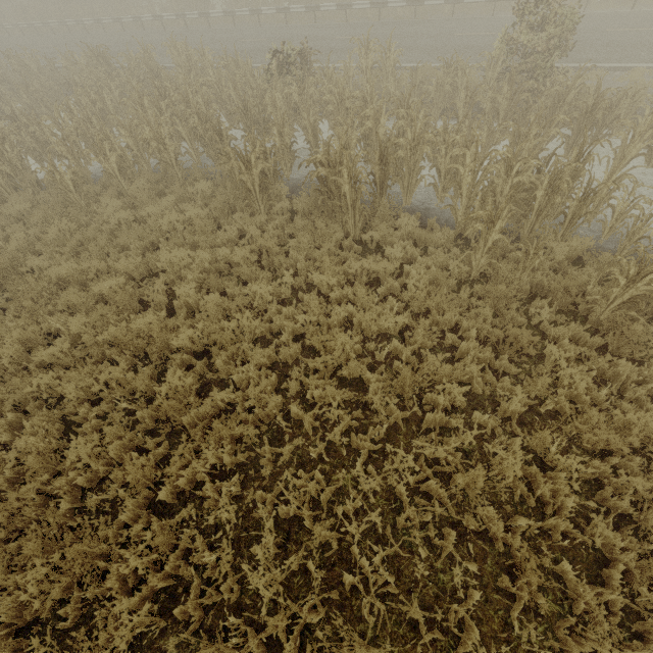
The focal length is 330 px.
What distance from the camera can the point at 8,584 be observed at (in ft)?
13.0

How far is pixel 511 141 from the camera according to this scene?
7.31 meters

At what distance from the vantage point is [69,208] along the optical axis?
346 inches

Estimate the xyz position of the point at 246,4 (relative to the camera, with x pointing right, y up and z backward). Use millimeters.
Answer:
(-5401, 21706, -22016)

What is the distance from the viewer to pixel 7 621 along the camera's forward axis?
3734mm

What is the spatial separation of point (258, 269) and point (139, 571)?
5130mm

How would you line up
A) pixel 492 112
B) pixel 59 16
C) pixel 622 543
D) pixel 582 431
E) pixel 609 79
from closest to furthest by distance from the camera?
1. pixel 622 543
2. pixel 582 431
3. pixel 492 112
4. pixel 609 79
5. pixel 59 16

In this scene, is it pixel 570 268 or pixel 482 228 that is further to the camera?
pixel 570 268

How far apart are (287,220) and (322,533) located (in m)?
6.59

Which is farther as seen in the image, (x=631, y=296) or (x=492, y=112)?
(x=492, y=112)

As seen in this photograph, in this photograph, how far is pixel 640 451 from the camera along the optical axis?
172 inches

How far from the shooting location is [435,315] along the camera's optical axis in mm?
5633

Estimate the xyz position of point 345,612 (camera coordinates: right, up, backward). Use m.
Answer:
(0.21, -3.24, -3.70)

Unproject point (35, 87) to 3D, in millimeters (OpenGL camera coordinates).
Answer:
(-13111, 10769, -14695)

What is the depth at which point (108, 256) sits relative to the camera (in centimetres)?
824

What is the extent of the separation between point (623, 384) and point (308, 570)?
5.16 m

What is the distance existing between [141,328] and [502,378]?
20.4 feet

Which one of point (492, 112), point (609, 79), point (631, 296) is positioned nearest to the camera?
point (631, 296)

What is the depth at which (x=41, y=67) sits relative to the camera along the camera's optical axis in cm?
1652

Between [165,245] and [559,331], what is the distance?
8337 millimetres

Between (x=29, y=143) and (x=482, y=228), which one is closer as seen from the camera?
(x=482, y=228)

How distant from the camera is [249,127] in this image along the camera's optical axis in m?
10.3

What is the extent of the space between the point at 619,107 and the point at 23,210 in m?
16.1
